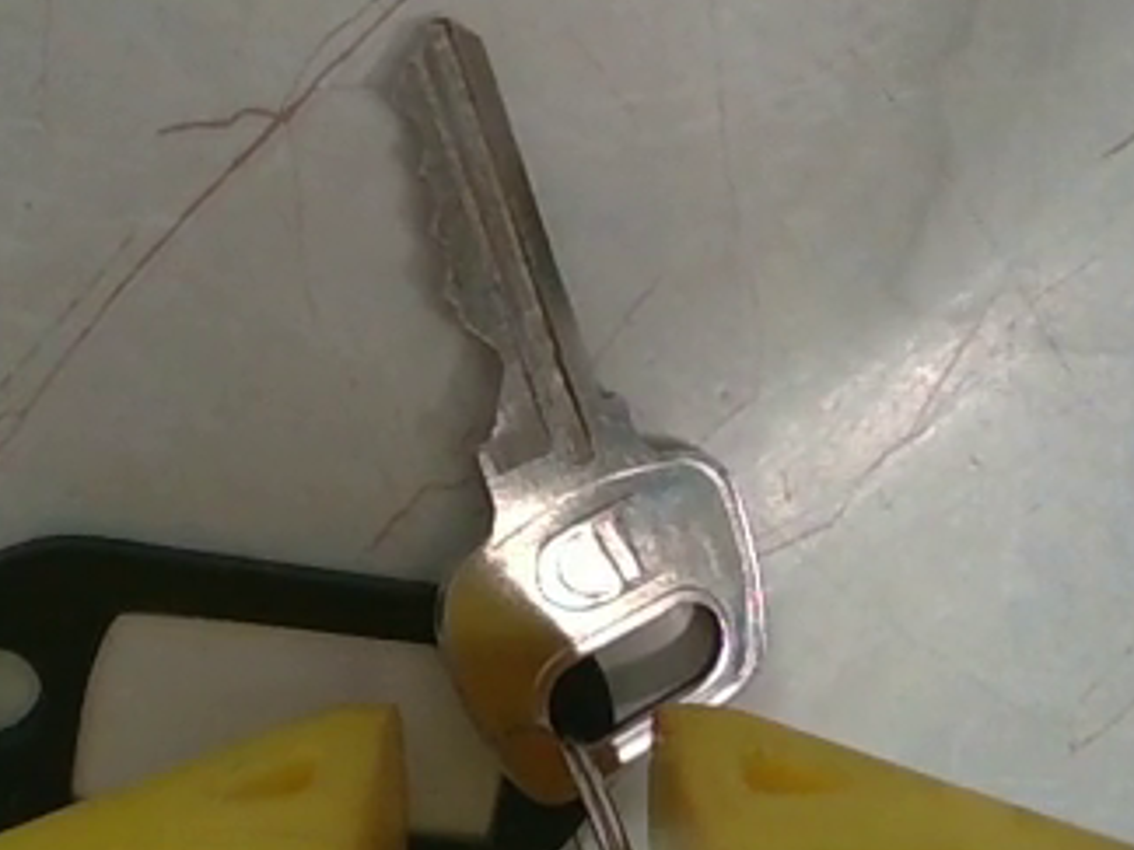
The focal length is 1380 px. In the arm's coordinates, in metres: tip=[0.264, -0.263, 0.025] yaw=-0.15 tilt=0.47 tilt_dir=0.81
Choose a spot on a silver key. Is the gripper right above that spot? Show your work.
Silver key: pixel (617, 526)
Where the gripper would land: (523, 774)
Offset right in the picture ≈ 0.007 m
Offset up in the picture ≈ 0.016 m
Picture right, in the arm's axes = (cos(yaw), sin(yaw)) = (cos(-0.15), sin(-0.15)) = (0.989, -0.149)
Picture up, in the arm's axes = (-sin(yaw), cos(yaw)) = (0.149, 0.989)
Move = offset right × picture right + offset up × picture up = 0.007 × (0.989, -0.149) + 0.016 × (0.149, 0.989) = (0.009, 0.015) m
Target = tip + move = (0.264, -0.263) + (0.009, 0.015) = (0.273, -0.248) m
Length of the move = √(0.009² + 0.015²) = 0.017 m
Lined up (within 0.02 m)? 0.017 < 0.02, so yes
